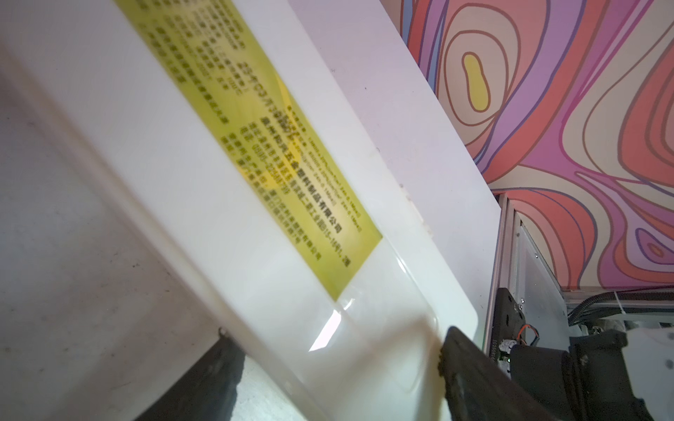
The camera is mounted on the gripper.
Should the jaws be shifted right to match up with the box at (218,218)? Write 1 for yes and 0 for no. 0
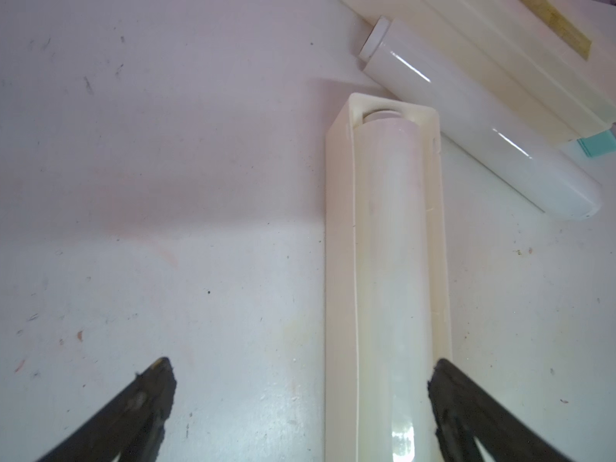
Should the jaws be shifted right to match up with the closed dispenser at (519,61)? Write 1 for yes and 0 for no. 1
